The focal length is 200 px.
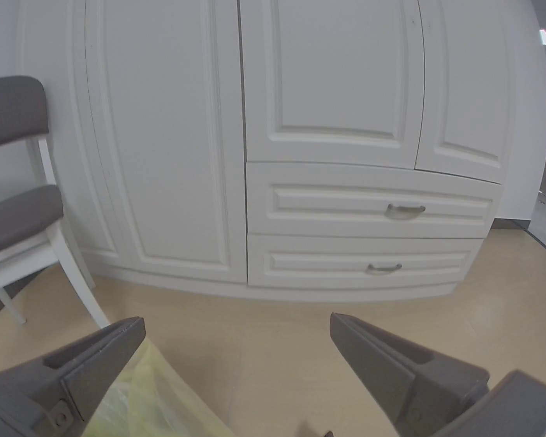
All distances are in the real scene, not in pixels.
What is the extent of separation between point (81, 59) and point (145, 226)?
504 millimetres

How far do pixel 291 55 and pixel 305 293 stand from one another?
618mm

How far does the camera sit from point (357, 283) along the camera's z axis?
1.947ft

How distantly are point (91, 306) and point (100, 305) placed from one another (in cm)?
34.0

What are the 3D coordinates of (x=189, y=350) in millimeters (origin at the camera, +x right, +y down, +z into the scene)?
(-210, 356, 449)

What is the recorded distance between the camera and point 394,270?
57.0cm

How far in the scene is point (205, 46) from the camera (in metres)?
0.315

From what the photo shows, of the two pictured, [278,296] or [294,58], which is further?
[278,296]

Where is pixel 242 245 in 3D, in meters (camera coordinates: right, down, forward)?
(-0.080, 0.071, 0.530)

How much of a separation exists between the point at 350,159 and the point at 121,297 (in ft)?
2.693

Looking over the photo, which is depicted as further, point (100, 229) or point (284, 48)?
point (100, 229)

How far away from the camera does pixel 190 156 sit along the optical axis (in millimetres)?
420

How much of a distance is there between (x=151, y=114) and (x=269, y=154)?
0.933 feet

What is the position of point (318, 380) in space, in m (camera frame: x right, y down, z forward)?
(0.128, 0.390, 0.417)

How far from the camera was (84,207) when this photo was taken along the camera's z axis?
1.546 feet

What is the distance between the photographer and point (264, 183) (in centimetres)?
45.2

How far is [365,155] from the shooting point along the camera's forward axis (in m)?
0.425

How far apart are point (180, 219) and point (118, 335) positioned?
0.478m

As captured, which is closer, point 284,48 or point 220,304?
point 284,48

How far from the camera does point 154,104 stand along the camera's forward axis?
36.0 centimetres

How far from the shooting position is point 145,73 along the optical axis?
326 millimetres
